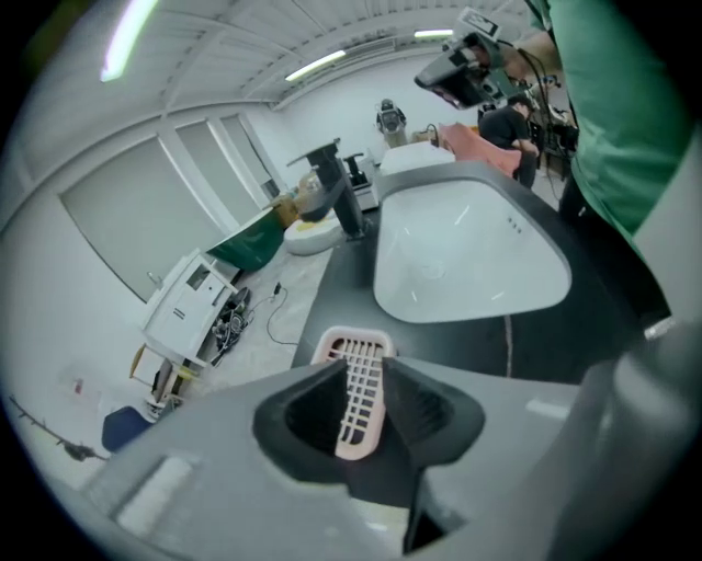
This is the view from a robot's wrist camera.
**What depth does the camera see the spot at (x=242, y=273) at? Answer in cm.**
232.8 centimeters

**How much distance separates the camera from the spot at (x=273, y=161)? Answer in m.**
2.975 meters

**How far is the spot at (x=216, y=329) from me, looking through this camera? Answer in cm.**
132.6 centimeters

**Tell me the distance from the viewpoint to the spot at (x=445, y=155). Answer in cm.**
133.6 centimeters

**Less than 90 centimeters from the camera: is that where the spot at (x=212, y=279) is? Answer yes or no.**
No

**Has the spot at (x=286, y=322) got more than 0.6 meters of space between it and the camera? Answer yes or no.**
Yes

